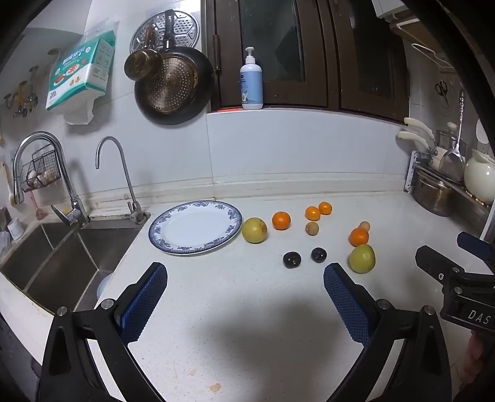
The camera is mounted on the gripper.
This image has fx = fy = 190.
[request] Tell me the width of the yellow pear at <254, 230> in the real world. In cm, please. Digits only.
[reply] 4.9
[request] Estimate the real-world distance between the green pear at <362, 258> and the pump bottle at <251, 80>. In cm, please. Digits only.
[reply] 47.3
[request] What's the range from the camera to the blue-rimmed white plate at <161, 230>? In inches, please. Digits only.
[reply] 16.0
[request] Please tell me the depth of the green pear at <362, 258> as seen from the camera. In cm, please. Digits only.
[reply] 25.5
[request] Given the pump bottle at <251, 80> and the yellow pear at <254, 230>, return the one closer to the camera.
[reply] yellow pear
